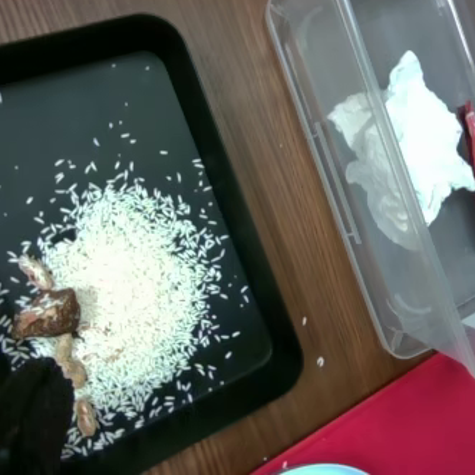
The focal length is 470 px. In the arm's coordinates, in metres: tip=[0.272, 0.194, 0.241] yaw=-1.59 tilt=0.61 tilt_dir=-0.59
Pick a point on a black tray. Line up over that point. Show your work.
Black tray: pixel (68, 75)
Where the gripper would land: (167, 278)
Gap right in the picture ~ -0.068 m
Gap up in the picture ~ 0.139 m
Picture right, in the arm's axes = (cos(yaw), sin(yaw)) = (cos(-1.59), sin(-1.59)) = (-0.019, -1.000)
Picture up, in the arm's axes = (-sin(yaw), cos(yaw)) = (1.000, -0.019)
Move = gap right * picture right + gap up * picture up = -0.068 * (-0.019, -1.000) + 0.139 * (1.000, -0.019) = (0.140, 0.065) m
Target = tip + move = (0.272, 0.194) + (0.140, 0.065) = (0.412, 0.259) m
Length of the move = sqrt(0.140**2 + 0.065**2) = 0.154 m
Lined up to begin with (within 0.02 m)? 0.154 >= 0.02, so no
